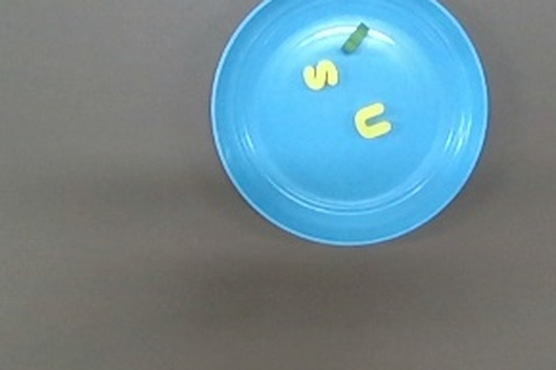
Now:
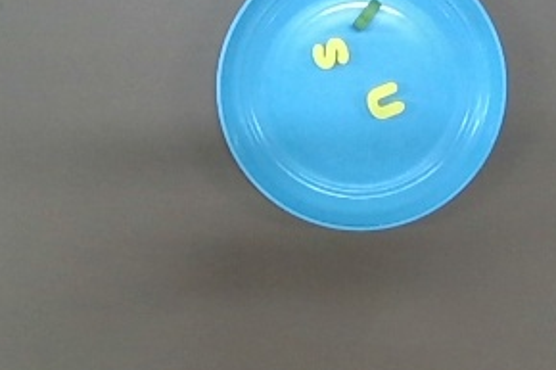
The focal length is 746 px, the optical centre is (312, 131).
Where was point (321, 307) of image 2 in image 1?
[309, 321]
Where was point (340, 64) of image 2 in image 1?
[329, 85]
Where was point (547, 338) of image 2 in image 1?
[529, 354]
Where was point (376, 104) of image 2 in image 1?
[364, 124]
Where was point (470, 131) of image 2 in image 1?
[454, 150]
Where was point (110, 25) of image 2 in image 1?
[111, 47]
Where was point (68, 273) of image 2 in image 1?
[65, 284]
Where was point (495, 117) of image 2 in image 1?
[477, 138]
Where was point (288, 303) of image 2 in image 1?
[278, 317]
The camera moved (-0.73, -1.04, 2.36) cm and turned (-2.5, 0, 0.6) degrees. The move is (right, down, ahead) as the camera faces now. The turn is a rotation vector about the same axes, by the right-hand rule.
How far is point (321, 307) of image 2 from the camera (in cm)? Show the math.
In image 1: (309, 321)
Lens distortion: small
With the camera's turn undone = (309, 321) rotated by (2.5, 0, -0.6) degrees = (311, 287)
Disparity in y = 287 - 307 = -20 px
Pixels from centre = 287 - 131 = 156 px
Depth = (focal length × move down - pixels from centre × move ahead) / disparity = (746 × (-1.04) - 156 × 2.36) / (-20) = (-775.84 - 368.16) / (-20) = -1144 / (-20) = 57.2 cm
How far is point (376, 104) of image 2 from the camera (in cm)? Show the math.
In image 1: (364, 124)
Lens distortion: small
With the camera's turn undone = (364, 124) rotated by (2.5, 0, -0.6) degrees = (364, 91)
Disparity in y = 91 - 104 = -13 px
Pixels from centre = 91 - 131 = -40 px
Depth = (focal length × move down - pixels from centre × move ahead) / disparity = (746 × (-1.04) - (-40) × 2.36) / (-13) = (-775.84 - (-94.4)) / (-13) = -681.44 / (-13) = 52.4 cm
